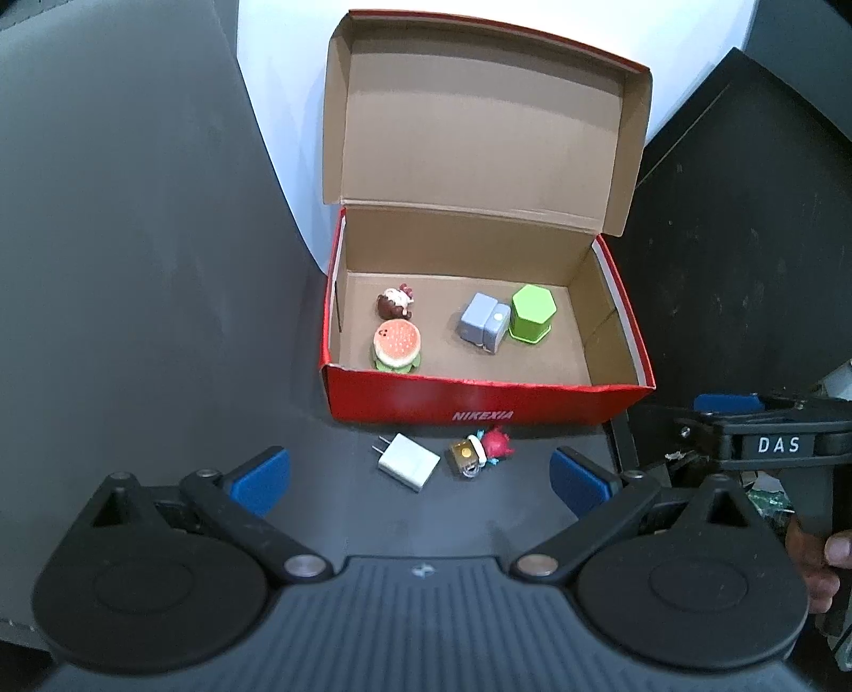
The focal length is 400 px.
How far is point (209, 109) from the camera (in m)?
0.206
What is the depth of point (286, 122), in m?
0.384
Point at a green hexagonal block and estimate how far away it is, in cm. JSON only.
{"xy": [533, 309], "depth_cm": 43.2}
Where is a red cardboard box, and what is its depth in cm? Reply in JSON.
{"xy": [483, 150], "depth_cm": 37.9}
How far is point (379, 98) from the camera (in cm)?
34.2
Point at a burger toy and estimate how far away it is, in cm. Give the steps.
Location: (394, 339)
Edge pixels: (373, 346), (420, 346)
Span in the image = 420 − 373 = 47 px
Physical span ≈ 4.8 cm
Depth = focal length × physical span ÷ span in the image = 400 × 4.8 ÷ 47 = 40.9 cm
